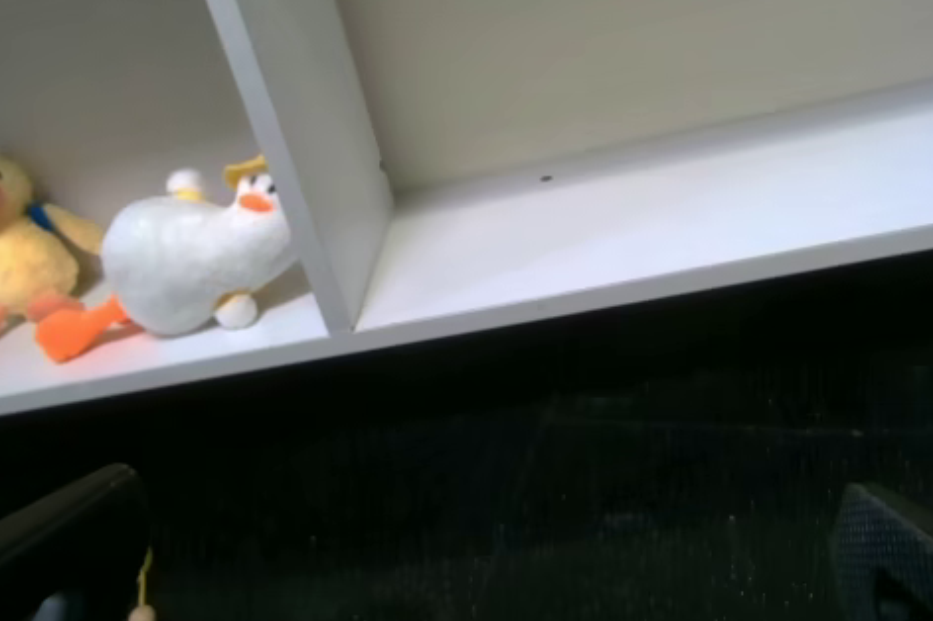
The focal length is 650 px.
Would taping a card over the right half of the image leave the yellow duck plush located at (8, 250) mostly uncovered?
Yes
To close up the packing gap between the gripper and the yellow duck plush located at (8, 250), which direction should the yellow duck plush located at (8, 250) be pushed, as seen from the camera, left or right?
Right
